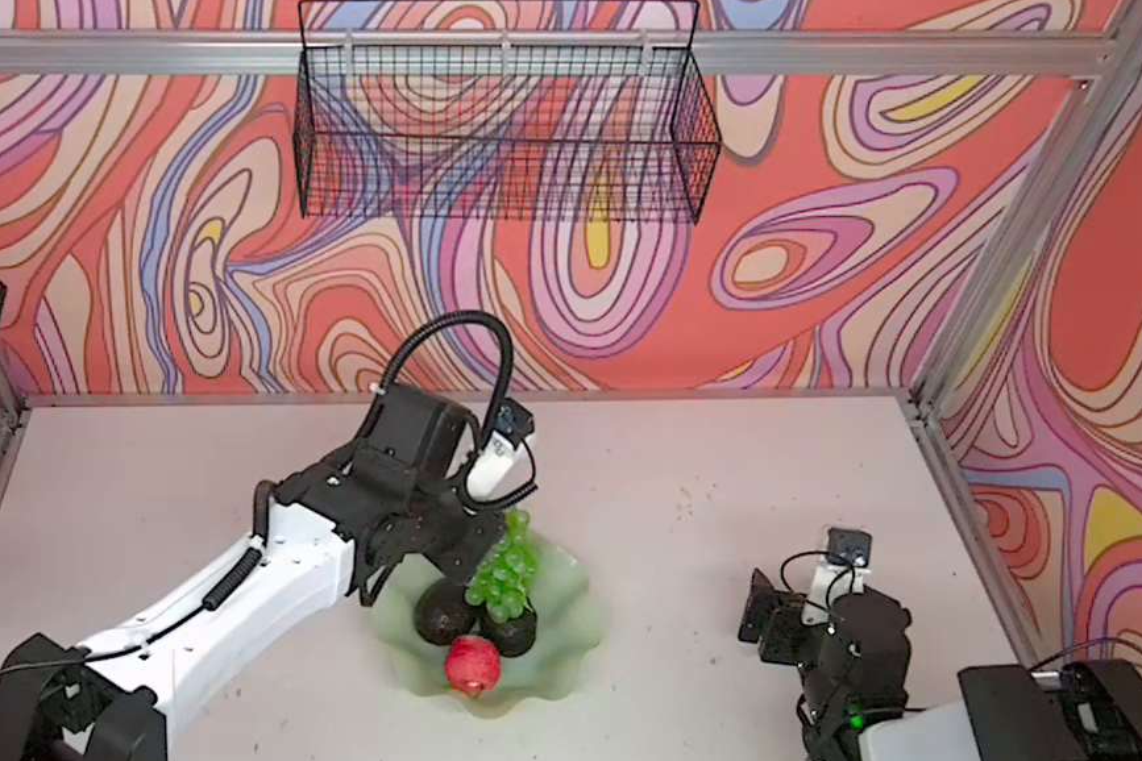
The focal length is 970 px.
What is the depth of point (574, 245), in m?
1.12
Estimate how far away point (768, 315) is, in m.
1.19
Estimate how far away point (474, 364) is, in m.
1.25
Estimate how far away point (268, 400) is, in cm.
127.7
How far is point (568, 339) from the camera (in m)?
1.22
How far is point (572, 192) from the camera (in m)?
1.07
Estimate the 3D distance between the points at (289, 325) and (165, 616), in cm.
71.7
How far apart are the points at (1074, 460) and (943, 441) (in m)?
0.26
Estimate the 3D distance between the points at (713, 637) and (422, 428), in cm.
50.2
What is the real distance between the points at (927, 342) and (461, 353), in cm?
59.8
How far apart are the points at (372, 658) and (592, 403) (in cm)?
49.9
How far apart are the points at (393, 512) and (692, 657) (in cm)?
48.9
